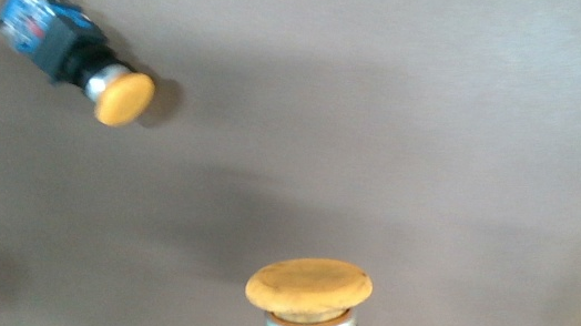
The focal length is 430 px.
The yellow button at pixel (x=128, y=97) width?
2.6 centimeters
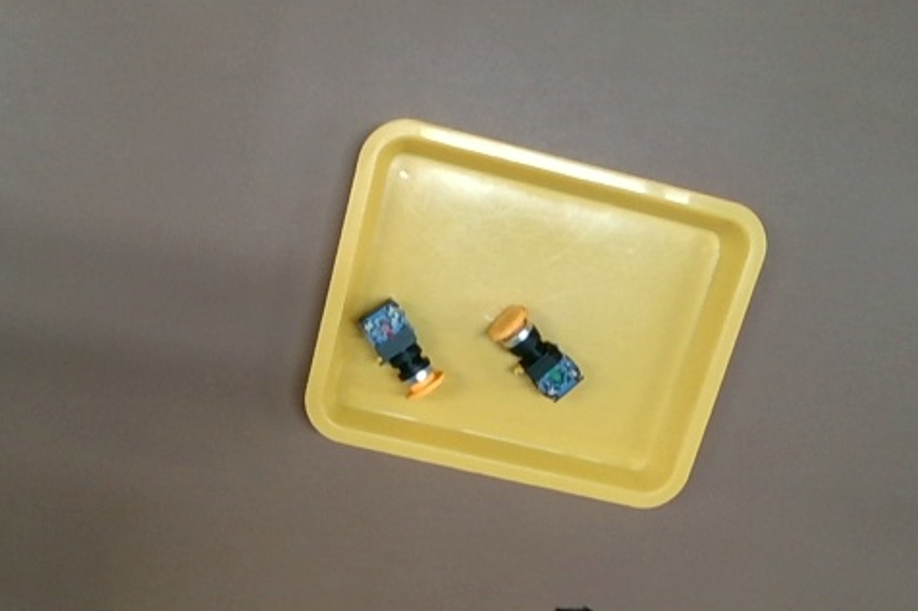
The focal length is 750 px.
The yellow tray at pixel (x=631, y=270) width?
33.3 centimeters
